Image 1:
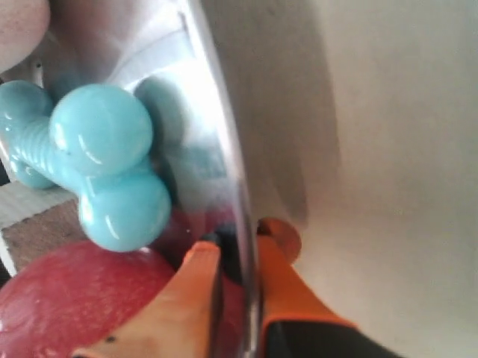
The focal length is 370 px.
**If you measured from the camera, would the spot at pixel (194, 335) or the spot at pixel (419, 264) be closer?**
Measured from the camera, the closer of the spot at pixel (194, 335) and the spot at pixel (419, 264) is the spot at pixel (194, 335).

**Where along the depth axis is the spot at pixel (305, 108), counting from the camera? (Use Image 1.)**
The depth of the spot at pixel (305, 108) is 122 mm.

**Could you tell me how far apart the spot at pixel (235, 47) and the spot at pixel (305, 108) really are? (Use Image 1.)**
The Euclidean distance from the spot at pixel (235, 47) to the spot at pixel (305, 108) measures 36 mm.

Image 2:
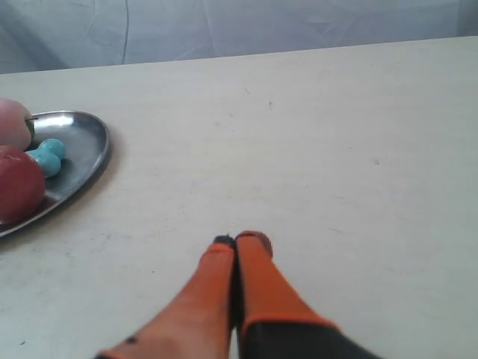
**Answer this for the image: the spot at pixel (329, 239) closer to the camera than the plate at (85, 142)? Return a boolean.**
True

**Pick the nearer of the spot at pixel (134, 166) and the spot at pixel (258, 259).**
Of the spot at pixel (134, 166) and the spot at pixel (258, 259), nearest the camera position is the spot at pixel (258, 259).

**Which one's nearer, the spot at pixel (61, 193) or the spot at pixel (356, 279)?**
Between the spot at pixel (61, 193) and the spot at pixel (356, 279), the one closer to the camera is the spot at pixel (356, 279).

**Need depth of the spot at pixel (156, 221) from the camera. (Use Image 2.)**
Judging by eye, the spot at pixel (156, 221) is 370 mm from the camera.

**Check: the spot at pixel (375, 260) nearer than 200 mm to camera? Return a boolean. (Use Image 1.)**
True

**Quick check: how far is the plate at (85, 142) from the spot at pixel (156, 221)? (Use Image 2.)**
The 3D distance between the plate at (85, 142) and the spot at pixel (156, 221) comes to 207 mm.

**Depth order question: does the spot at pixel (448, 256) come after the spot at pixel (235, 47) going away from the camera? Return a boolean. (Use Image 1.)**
False

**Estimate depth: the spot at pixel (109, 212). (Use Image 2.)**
The camera sees the spot at pixel (109, 212) at a depth of 392 mm.

